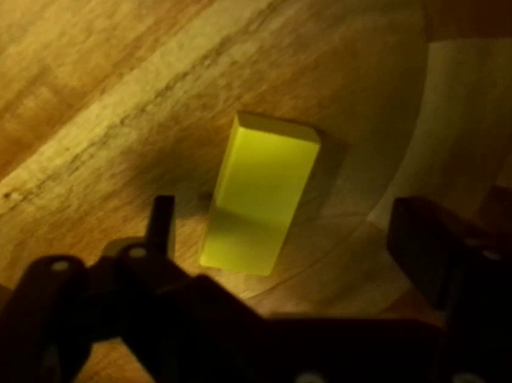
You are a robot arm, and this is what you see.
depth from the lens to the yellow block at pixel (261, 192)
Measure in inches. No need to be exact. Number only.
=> 6
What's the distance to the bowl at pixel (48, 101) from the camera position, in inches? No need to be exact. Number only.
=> 6
